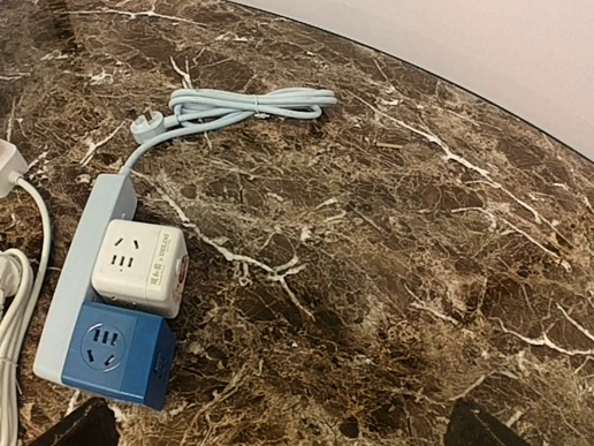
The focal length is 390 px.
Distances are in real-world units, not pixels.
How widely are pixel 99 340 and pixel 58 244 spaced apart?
0.138 m

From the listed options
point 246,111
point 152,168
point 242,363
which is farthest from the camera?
point 246,111

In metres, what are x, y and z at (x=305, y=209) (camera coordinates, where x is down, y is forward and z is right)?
(-0.013, 0.366, 0.008)

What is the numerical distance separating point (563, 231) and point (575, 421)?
8.71 inches

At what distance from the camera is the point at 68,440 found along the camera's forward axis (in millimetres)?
67

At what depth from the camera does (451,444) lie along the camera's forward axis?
0.297 ft

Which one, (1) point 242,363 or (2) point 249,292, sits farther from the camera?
(2) point 249,292

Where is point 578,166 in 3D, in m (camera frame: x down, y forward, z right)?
(-0.082, 0.471, 0.410)

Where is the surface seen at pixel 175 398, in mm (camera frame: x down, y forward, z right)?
(130, 265, -90)

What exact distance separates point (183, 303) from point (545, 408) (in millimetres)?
342

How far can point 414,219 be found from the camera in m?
0.378

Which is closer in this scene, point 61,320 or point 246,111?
point 61,320

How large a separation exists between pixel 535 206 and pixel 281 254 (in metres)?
0.312

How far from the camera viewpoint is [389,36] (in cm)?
52.5

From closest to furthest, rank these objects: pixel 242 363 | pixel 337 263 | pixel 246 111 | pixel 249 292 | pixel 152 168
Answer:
pixel 242 363 < pixel 249 292 < pixel 337 263 < pixel 152 168 < pixel 246 111

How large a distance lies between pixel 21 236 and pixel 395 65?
0.500m

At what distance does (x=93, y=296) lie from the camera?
25.4cm

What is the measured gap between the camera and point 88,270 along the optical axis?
25.2 centimetres

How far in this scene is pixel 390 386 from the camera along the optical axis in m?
0.291

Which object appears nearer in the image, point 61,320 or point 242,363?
point 61,320

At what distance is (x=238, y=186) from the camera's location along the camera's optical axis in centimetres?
36.9

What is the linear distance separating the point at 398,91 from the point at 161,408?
44.1cm

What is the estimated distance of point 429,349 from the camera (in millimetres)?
311
